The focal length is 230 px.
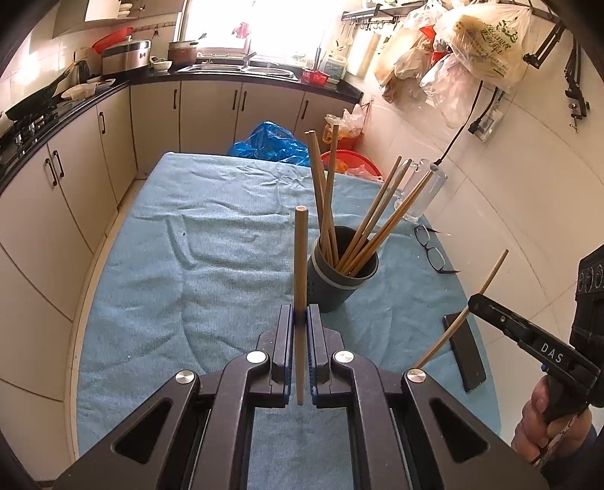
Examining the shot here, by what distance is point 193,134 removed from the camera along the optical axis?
1.205 m

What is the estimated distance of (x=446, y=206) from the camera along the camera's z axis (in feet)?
2.086

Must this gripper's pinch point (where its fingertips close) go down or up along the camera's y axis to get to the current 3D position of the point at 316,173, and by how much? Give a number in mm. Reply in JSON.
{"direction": "up", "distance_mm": 109}

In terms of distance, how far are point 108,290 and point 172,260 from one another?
110 mm

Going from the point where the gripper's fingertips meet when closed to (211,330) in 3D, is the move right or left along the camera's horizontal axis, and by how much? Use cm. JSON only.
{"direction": "left", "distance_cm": 10.9}

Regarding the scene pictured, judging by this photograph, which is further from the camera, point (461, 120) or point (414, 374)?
point (461, 120)

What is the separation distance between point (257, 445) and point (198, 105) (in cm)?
148.6

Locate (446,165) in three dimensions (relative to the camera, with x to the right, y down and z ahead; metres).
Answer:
(0.485, -0.286, 0.625)

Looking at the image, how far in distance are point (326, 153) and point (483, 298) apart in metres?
0.876

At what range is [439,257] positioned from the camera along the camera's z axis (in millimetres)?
483

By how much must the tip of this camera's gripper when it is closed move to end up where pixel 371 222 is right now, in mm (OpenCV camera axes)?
(90, -71, 151)

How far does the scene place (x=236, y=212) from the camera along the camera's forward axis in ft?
1.312

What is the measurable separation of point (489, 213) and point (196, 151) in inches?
61.38

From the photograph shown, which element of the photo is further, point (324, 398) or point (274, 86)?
point (274, 86)

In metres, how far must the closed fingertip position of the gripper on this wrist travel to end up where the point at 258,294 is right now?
0.192

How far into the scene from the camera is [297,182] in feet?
1.666

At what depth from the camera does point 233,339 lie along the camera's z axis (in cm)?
26.3

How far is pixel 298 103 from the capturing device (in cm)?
116.6

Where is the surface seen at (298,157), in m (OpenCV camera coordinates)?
(-0.005, -0.301, 0.700)

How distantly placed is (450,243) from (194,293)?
0.704 m

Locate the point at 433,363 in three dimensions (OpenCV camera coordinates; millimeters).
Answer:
(219, 186, 305)

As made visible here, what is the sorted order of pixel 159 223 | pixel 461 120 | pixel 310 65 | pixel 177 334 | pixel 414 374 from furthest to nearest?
pixel 310 65 → pixel 461 120 → pixel 159 223 → pixel 177 334 → pixel 414 374

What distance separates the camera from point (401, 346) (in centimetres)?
31.5

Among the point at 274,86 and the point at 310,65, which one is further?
the point at 310,65

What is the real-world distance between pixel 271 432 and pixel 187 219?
0.340 m

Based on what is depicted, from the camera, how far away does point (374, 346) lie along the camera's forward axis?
0.307m

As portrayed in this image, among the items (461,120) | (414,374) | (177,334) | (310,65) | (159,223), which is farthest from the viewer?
(310,65)
